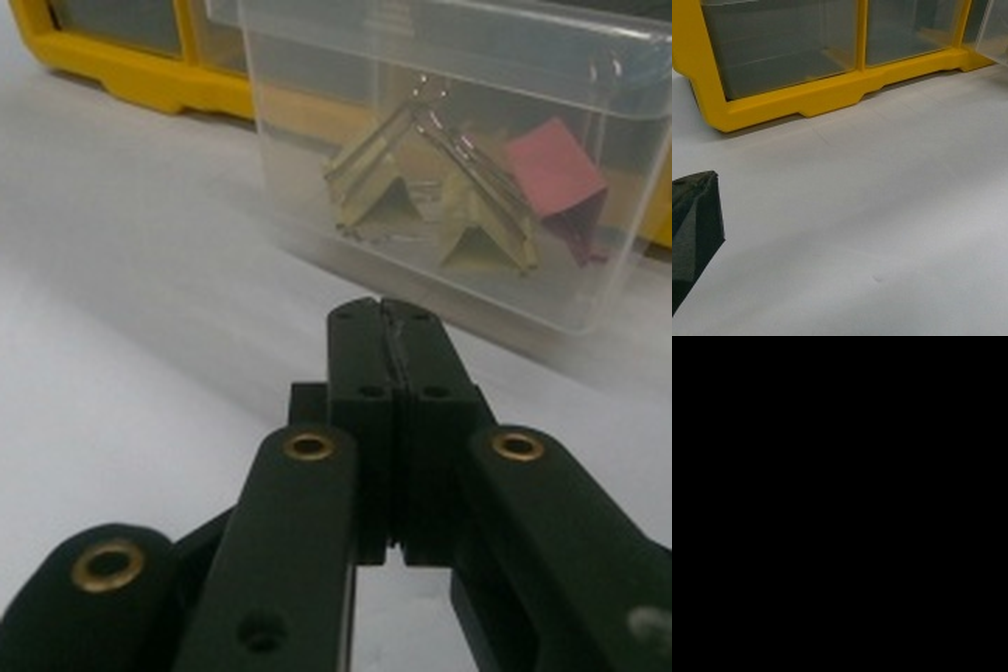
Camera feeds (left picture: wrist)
In terms of distance from the camera, does the drawer located at <479, 267> exceed the spot at <287, 485>? Yes or no? -> Yes.
is the spot at <463, 144> further away than 9.7 cm from cam
Yes or no? -> Yes.
Is the camera closer to the spot at <570, 101> than to the spot at <96, 298>? Yes or no? -> Yes.
How far off is the spot at <530, 178> from whoever took this picture? Roughly is fine. -> ~15 cm.
